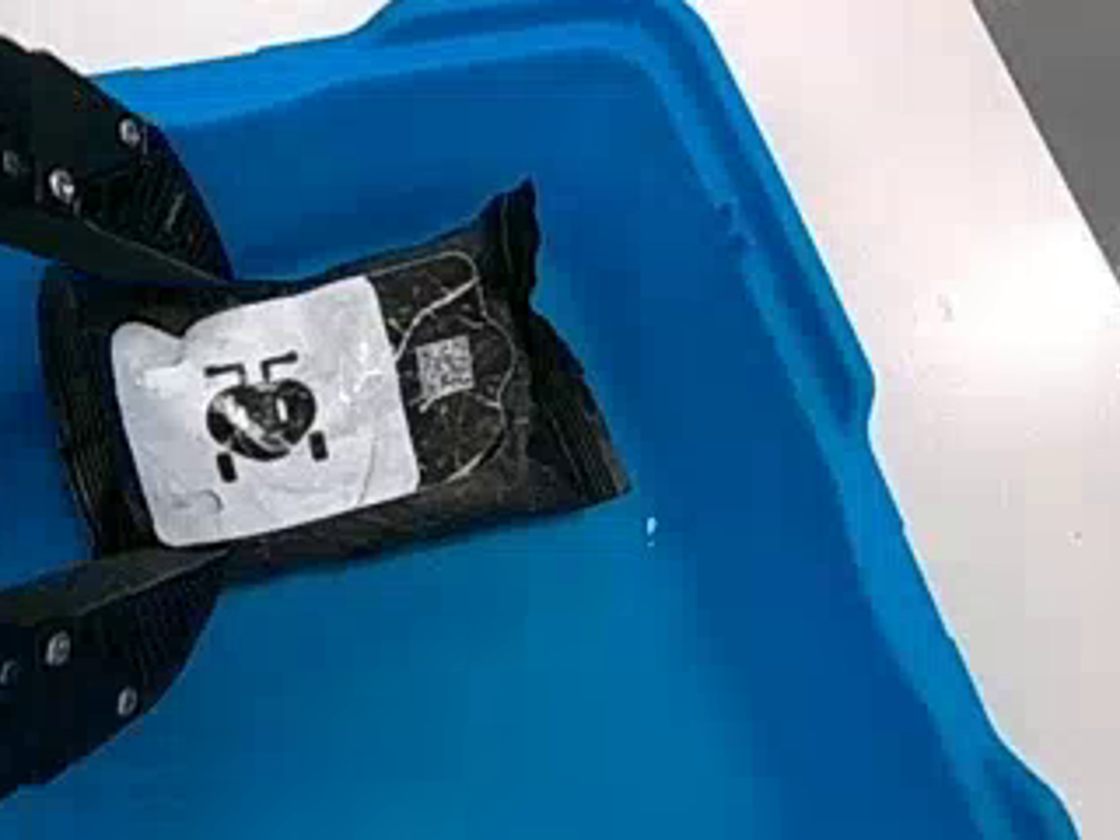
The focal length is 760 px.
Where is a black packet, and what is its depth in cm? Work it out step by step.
Pixel: (253, 393)
Edges: (62, 442), (559, 339)
Span in pixels = sqrt((559 - 62)^2 + (442 - 339)^2) = 508 px
Actual span ≈ 12.6 cm
Depth = focal length * actual span / span in pixels = 760 * 12.6 / 508 = 18.9 cm
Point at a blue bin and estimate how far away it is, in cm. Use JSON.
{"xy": [656, 666], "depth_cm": 21.7}
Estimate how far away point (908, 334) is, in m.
0.264
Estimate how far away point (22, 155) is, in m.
0.121
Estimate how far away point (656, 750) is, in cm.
21.1
